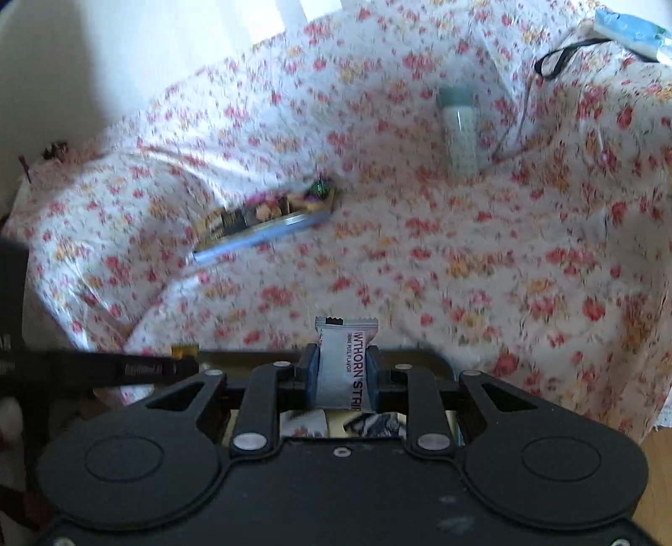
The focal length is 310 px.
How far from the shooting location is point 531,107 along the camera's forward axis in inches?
16.14

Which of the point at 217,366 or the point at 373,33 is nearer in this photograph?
the point at 217,366

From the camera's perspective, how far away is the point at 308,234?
0.536 m

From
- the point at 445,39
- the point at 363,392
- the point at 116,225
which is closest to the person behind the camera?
the point at 363,392

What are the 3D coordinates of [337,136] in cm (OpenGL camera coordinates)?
(-1.6, 29.2, -61.0)

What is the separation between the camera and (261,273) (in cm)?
47.7

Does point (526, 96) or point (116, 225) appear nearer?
point (526, 96)

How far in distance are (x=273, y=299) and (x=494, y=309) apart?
0.890 ft

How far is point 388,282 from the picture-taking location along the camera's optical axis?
1.188ft

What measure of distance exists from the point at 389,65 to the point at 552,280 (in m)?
0.451

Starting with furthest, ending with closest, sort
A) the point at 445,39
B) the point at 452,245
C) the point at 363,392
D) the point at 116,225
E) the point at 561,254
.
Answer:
the point at 116,225
the point at 445,39
the point at 452,245
the point at 561,254
the point at 363,392

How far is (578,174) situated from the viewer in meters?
0.293

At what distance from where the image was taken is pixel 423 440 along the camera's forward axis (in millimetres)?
56

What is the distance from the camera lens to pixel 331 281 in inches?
15.76

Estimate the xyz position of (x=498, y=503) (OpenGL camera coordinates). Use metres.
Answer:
(0.025, -0.037, -0.037)

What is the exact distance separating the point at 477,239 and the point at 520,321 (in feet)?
0.497

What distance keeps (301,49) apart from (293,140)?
0.660 feet

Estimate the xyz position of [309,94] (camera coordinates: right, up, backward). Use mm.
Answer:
(-68, 347, -526)

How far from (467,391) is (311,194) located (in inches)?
21.64

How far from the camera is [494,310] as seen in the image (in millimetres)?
276

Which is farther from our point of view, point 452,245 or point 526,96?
point 526,96

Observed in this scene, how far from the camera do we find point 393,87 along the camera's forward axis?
507 mm

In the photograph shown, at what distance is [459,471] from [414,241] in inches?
15.19
